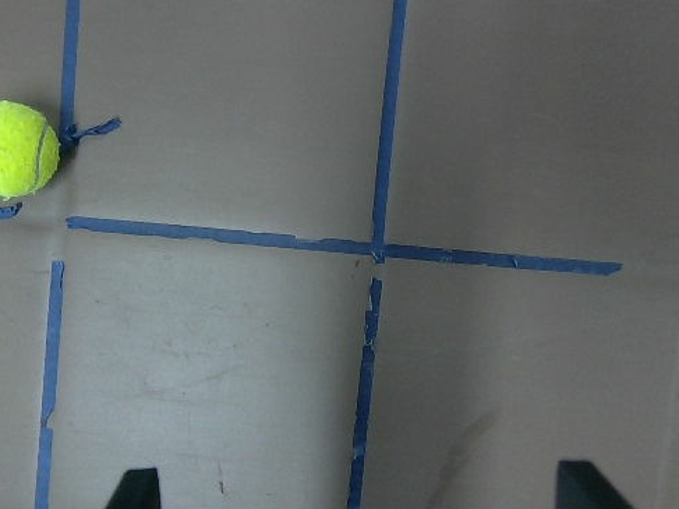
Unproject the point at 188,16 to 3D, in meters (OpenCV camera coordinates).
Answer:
(-0.111, -0.176, 0.468)

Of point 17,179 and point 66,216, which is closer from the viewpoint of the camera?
point 17,179

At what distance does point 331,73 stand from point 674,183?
27.0 cm

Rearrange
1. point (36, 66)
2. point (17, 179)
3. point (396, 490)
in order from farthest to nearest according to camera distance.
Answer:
point (396, 490) > point (36, 66) > point (17, 179)

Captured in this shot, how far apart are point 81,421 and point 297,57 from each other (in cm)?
32.2

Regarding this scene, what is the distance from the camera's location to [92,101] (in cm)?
46.9

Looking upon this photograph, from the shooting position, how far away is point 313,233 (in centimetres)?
48.6

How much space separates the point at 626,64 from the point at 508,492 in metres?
0.337

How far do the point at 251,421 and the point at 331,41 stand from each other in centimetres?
29.4

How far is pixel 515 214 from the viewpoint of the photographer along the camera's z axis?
1.616ft

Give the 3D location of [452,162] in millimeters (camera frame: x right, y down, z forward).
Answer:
(84, -69, 487)

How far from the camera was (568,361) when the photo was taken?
504 millimetres

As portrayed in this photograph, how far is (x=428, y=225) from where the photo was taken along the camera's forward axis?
490 mm

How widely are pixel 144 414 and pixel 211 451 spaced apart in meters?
0.059

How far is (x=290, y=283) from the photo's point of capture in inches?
19.22

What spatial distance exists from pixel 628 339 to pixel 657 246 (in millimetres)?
74

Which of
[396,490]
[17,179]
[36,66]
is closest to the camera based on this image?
[17,179]

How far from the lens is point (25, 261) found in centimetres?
47.6

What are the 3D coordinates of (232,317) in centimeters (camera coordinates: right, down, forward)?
(-8.2, 4.8, 48.8)

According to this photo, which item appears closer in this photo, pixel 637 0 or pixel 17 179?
pixel 17 179

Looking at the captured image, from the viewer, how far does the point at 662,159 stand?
0.495m

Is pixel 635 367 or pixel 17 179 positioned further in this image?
pixel 635 367

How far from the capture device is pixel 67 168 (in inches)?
18.60
